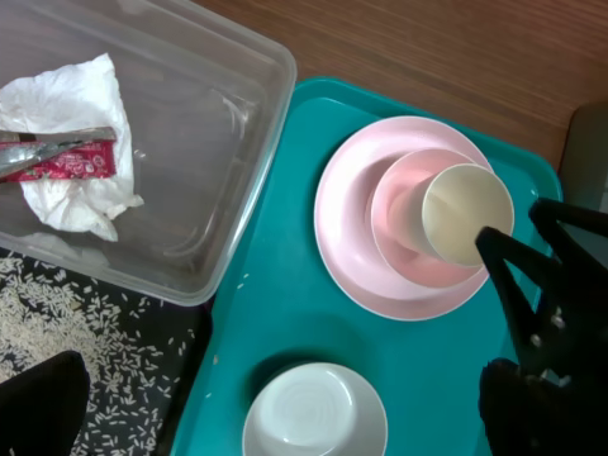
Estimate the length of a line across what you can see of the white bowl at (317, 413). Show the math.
Actual span ~ 11.6 cm
Edges: (251, 409), (384, 409)
Apparent span = 384 - 251 = 133 px
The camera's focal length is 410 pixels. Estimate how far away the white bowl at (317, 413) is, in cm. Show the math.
Distance = focal length * actual span / apparent span = 410 * 11.6 / 133 = 35.8 cm
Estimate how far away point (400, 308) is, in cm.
38.1
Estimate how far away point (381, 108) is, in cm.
38.5
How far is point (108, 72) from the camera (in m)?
0.33
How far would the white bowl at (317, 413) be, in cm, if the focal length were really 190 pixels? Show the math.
Distance = focal length * actual span / apparent span = 190 * 11.6 / 133 = 16.6 cm
